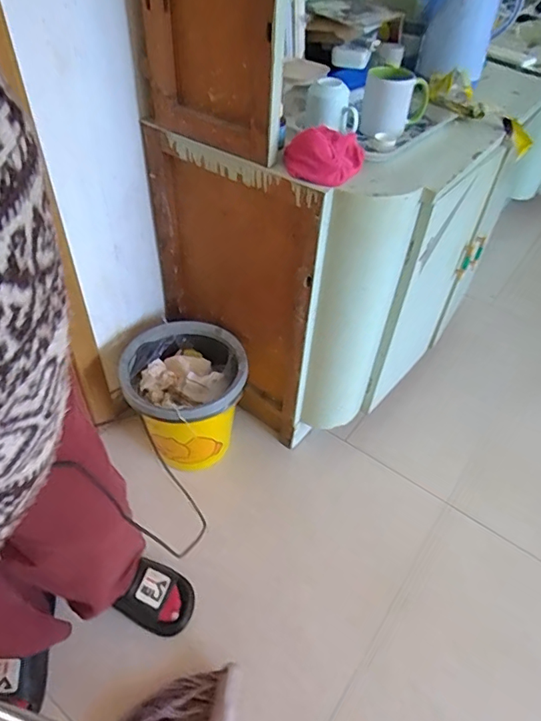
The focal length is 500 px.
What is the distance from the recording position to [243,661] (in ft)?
2.997

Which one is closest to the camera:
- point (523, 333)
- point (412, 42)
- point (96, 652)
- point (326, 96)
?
point (326, 96)

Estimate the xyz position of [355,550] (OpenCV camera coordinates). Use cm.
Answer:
(18.6, 41.6, 108.5)

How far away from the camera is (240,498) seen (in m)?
1.138

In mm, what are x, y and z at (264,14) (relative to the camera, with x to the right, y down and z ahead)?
(-8, -452, 650)

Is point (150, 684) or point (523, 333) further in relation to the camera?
point (523, 333)

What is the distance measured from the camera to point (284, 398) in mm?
1141

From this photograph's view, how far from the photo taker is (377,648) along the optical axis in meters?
0.958

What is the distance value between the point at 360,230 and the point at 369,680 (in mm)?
808

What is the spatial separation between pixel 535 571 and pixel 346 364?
23.67 inches

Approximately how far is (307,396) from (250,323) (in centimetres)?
20.5

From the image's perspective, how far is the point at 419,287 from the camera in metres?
1.000

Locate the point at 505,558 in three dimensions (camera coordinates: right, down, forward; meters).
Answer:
(0.509, 0.429, 1.076)

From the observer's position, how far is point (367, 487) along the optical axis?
1.175 m

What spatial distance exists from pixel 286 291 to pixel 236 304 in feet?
0.525

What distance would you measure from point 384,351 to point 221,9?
26.47 inches

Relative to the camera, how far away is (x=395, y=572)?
106.2 cm

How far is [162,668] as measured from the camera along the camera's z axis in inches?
35.38

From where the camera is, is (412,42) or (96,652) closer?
(96,652)

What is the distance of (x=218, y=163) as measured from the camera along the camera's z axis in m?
0.837

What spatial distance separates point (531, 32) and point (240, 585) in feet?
5.343

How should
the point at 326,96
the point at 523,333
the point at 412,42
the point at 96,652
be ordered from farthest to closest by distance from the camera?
the point at 523,333 → the point at 412,42 → the point at 96,652 → the point at 326,96
